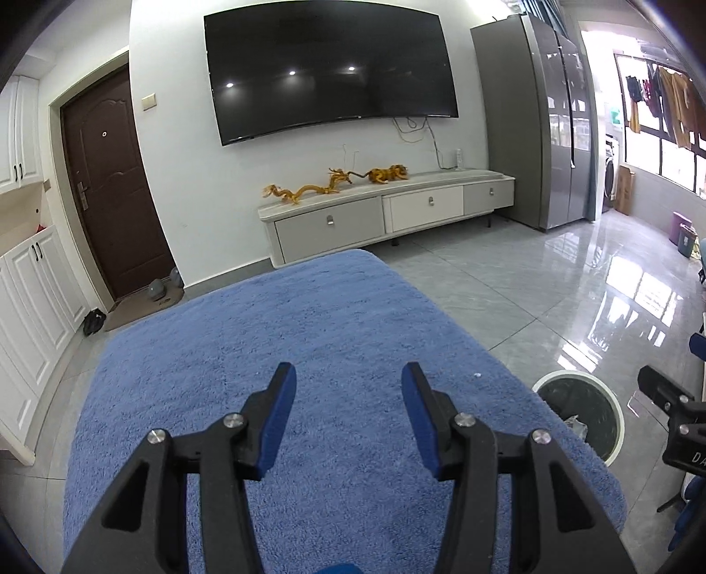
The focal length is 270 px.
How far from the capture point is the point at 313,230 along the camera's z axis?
4.295 ft

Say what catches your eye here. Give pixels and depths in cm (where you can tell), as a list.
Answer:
- brown door (110, 198)
- bin (583, 415)
- blue towel (309, 353): 29.9 cm

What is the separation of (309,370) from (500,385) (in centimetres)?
19.4

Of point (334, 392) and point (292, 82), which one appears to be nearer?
point (334, 392)

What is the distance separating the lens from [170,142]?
3.437 ft

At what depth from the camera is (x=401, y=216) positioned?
1458 mm

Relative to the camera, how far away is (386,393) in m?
0.238

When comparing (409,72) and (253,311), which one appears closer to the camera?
(253,311)

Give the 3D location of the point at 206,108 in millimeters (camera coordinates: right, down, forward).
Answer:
(-764, -1010, 1033)

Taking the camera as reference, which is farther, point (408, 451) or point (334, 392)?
point (334, 392)

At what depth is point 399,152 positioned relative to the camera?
155.3 cm

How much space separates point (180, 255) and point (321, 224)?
88.1 centimetres

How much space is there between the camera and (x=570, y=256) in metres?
1.271

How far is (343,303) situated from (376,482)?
24.6 cm

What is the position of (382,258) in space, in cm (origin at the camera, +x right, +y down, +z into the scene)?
(19.0, -22.1, 152.7)

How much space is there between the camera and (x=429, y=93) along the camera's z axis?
4.381 feet

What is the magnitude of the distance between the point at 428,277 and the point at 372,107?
3.421 feet

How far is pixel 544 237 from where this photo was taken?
1.516 metres
